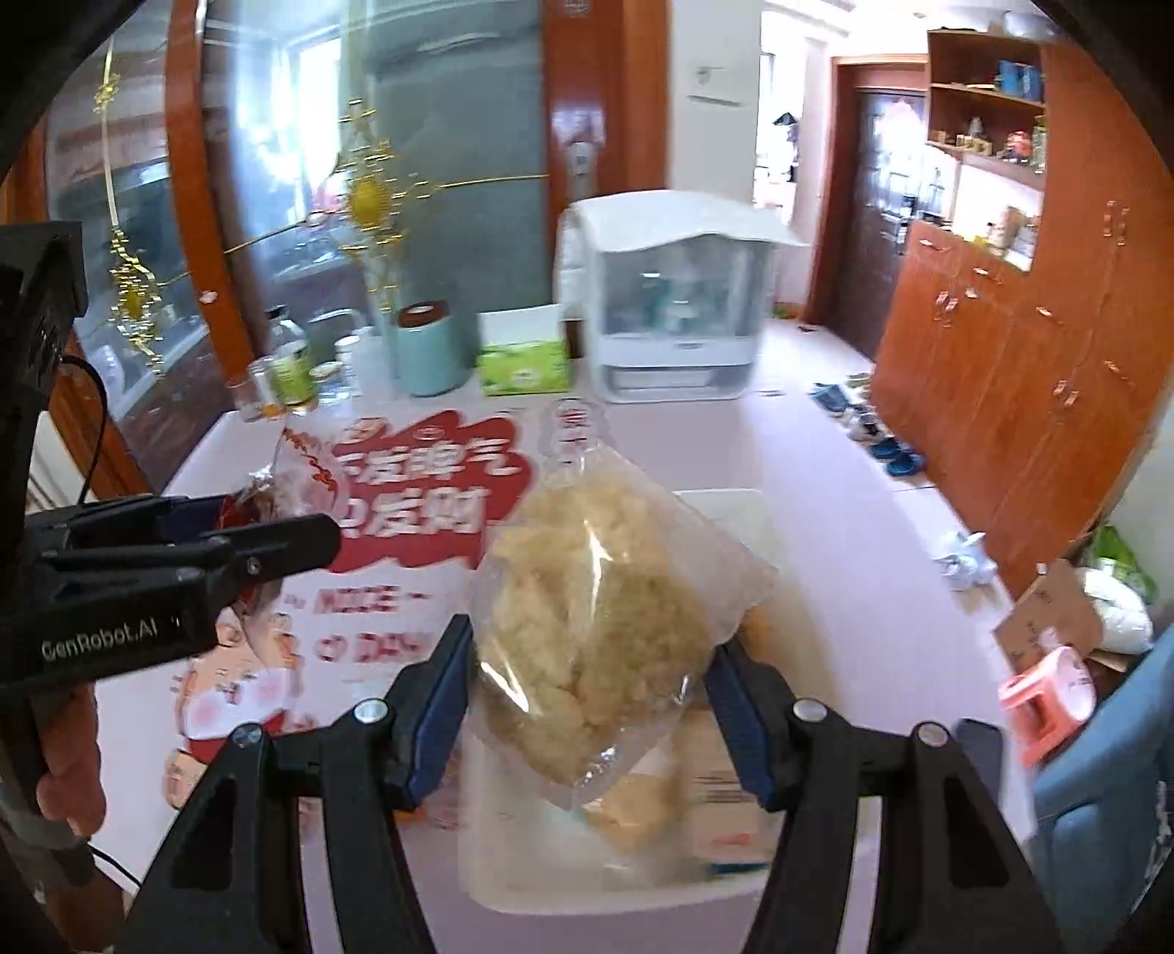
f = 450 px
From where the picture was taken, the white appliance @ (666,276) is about 517 mm away.
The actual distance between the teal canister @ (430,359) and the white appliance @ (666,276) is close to 366 mm.
